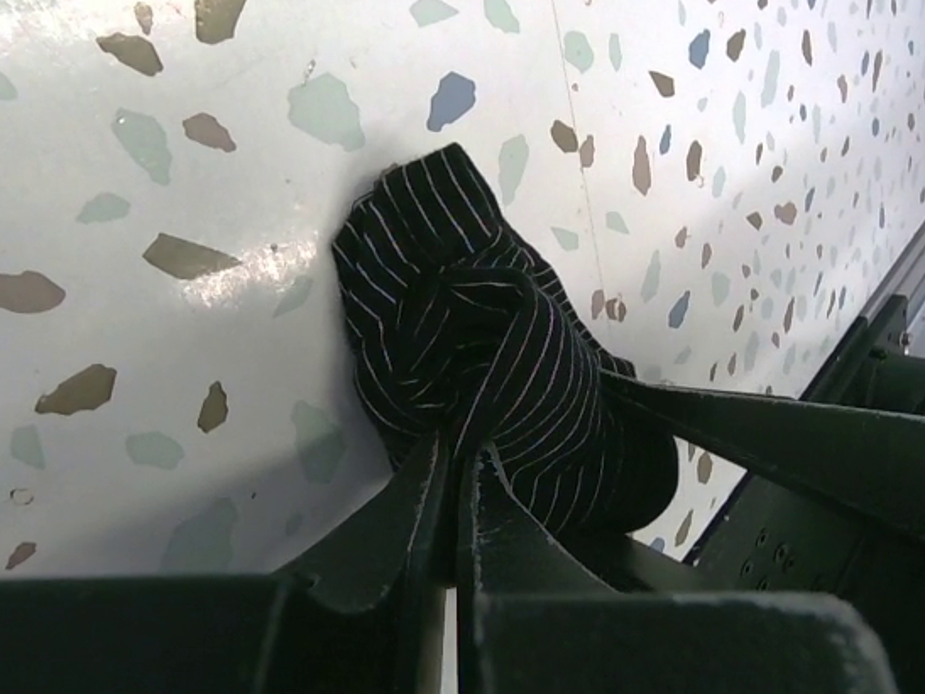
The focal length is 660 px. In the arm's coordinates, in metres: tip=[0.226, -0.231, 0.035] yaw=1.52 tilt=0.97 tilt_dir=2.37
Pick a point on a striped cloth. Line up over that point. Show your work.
Striped cloth: pixel (470, 344)
Spot straight below the gripper: (396, 428)
Offset right in the picture ~ 0.007 m
Offset up in the picture ~ 0.023 m
Picture right, in the arm's axes = (cos(yaw), sin(yaw)) = (cos(1.52), sin(1.52)) = (0.051, 0.999)
Picture up, in the arm's axes = (-sin(yaw), cos(yaw)) = (-0.999, 0.051)
Move = offset right * picture right + offset up * picture up = 0.007 * (0.051, 0.999) + 0.023 * (-0.999, 0.051) = (-0.023, 0.008) m
Goal = tip + move = (0.226, -0.231) + (-0.023, 0.008) = (0.203, -0.223) m
Length of the move = sqrt((-0.023)**2 + 0.008**2) = 0.024 m
Already lined up (within 0.02 m)? 0.024 >= 0.02, so no
